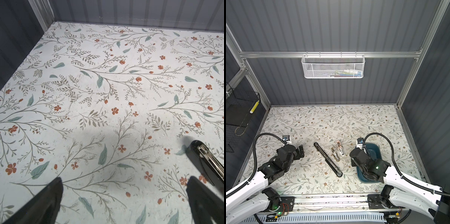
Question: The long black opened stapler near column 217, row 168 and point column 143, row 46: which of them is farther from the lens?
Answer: point column 143, row 46

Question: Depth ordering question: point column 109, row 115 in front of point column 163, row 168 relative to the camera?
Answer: No.

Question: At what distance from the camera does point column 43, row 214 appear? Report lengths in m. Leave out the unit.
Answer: 0.078

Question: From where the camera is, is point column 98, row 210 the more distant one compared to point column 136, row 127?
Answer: No.

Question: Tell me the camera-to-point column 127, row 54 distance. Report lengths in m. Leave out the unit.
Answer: 0.368

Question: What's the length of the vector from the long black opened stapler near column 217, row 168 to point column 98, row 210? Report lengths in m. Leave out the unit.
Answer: 0.191

